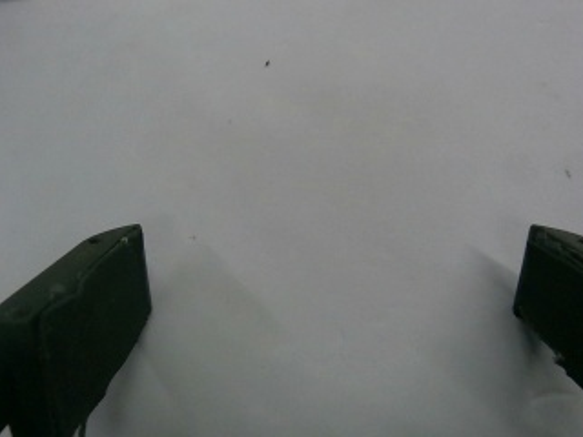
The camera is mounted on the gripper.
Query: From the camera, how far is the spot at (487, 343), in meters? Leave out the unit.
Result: 0.093
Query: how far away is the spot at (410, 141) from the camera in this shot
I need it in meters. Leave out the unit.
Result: 0.120
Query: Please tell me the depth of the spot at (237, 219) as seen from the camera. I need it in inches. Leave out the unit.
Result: 4.3
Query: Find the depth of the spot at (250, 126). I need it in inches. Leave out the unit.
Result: 4.8
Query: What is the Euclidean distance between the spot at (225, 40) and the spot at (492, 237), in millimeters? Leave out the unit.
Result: 110
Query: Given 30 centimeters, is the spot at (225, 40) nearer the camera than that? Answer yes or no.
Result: Yes.
